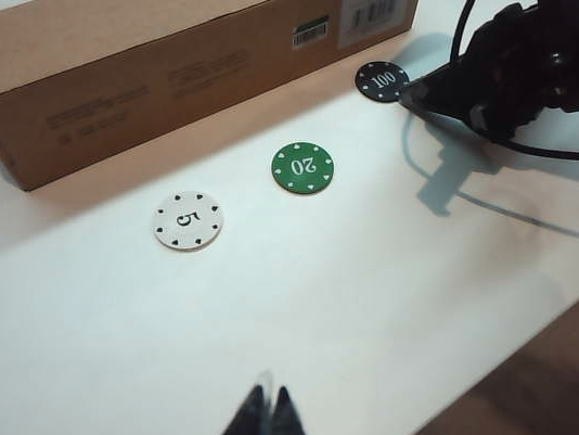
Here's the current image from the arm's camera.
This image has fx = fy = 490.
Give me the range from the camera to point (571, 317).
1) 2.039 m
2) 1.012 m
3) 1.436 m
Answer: 2)
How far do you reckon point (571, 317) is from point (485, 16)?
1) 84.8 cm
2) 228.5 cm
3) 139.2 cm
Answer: 1)
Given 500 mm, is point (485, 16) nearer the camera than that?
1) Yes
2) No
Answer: 1)
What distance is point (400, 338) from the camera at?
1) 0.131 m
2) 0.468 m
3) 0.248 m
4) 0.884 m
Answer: 3)
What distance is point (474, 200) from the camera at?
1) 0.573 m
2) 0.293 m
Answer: 2)
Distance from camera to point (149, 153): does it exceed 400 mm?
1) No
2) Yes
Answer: 1)
